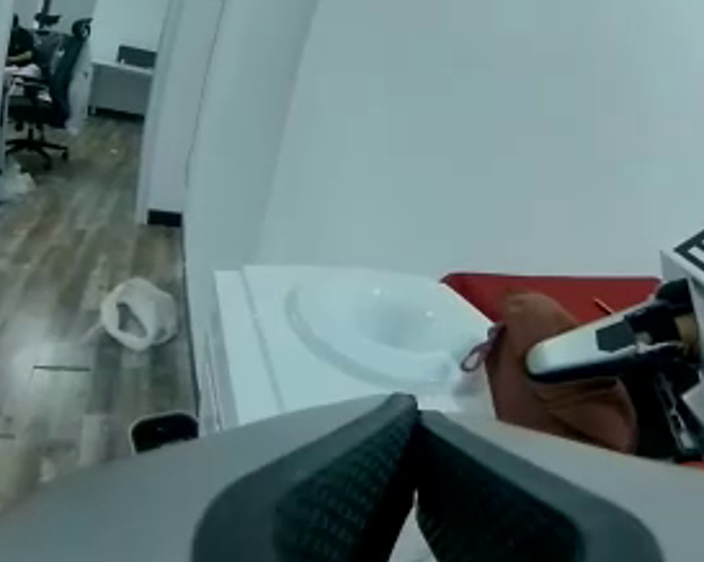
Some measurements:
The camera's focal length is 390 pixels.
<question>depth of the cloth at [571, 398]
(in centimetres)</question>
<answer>Roughly 23 cm from the viewpoint.</answer>
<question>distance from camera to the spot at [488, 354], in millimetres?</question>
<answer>Depth: 287 mm.</answer>
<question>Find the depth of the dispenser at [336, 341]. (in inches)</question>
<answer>Around 12 in.</answer>
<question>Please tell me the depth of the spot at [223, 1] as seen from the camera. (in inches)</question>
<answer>Maybe 70 in.</answer>
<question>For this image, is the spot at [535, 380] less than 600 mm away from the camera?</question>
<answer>yes</answer>
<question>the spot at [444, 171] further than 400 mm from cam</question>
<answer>yes</answer>
